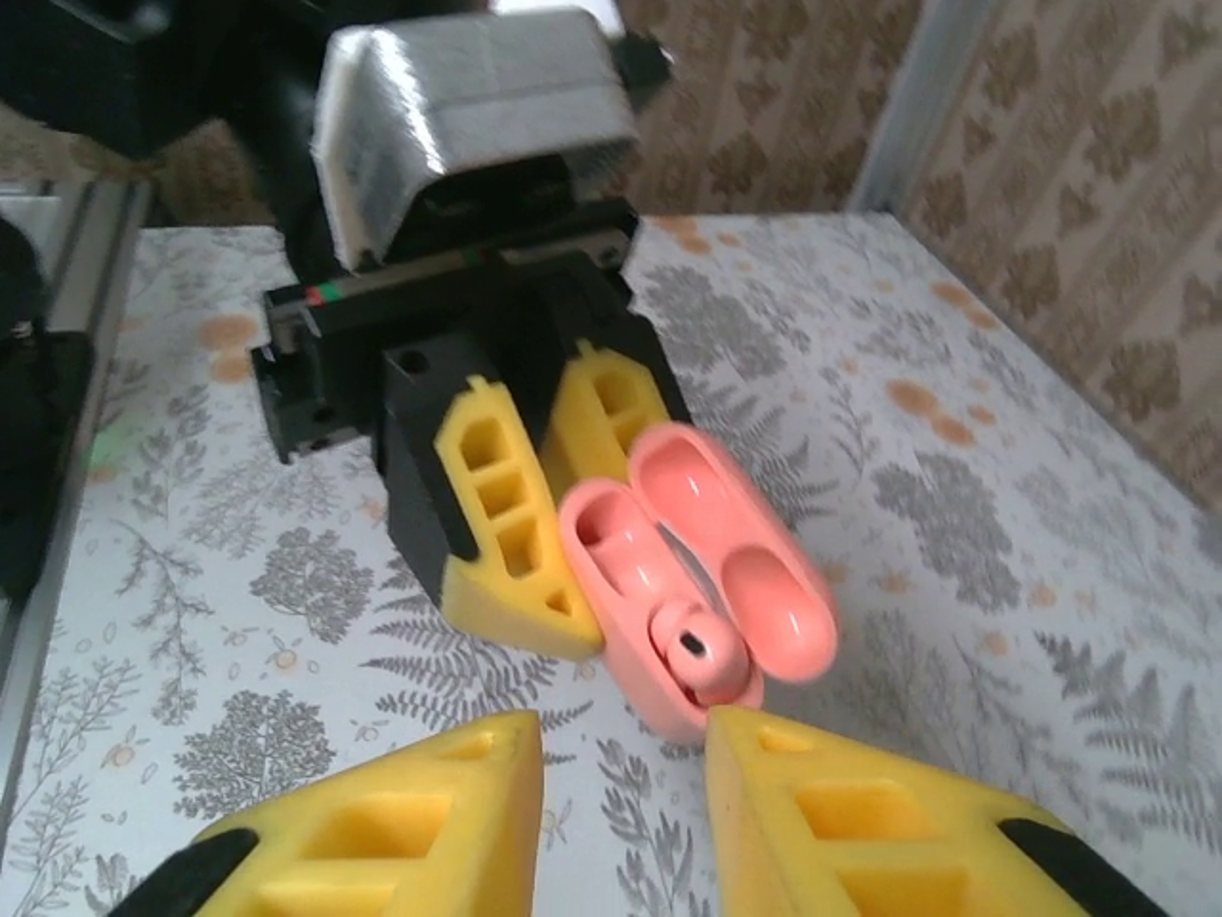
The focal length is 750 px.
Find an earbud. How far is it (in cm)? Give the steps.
Position in the image: (707, 658)
Opposite edges: (658, 609), (742, 693)
Apparent size = √((742 − 658)² + (693 − 609)²) = 119 px
Real size ≈ 2.3 cm
Distance from the camera = focal length × real size ÷ apparent size = 750 × 2.3 ÷ 119 = 14.5 cm
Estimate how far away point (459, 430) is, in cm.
15.6
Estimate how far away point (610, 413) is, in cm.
18.0
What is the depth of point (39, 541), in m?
0.37
